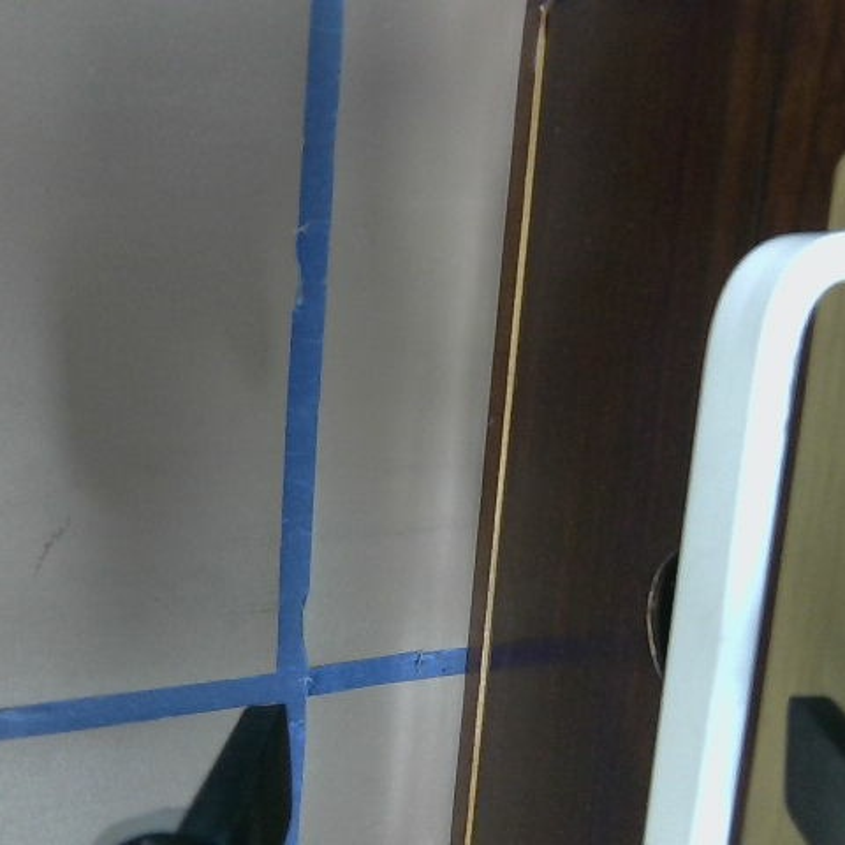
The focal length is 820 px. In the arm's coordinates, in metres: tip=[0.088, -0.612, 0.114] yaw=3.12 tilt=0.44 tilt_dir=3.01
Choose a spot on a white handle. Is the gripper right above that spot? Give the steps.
White handle: at (775, 286)
Where the gripper would land: (353, 549)
Error right in the image ≈ 0.021 m
Error up in the image ≈ 0.083 m
Image right, in the arm's axes = (cos(yaw), sin(yaw)) = (cos(3.12), sin(3.12)) = (-1.000, 0.022)
Image up, in the arm's axes = (-sin(yaw), cos(yaw)) = (-0.022, -1.000)
Move = error right × image right + error up × image up = 0.021 × (-1.000, 0.022) + 0.083 × (-0.022, -1.000) = (-0.023, -0.083) m
Goal = tip + move = (0.088, -0.612) + (-0.023, -0.083) = (0.065, -0.695) m
Length of the move = √((-0.023)² + (-0.083)²) = 0.086 m
Lined up (within 0.02 m)? 0.086 ≥ 0.02, so no
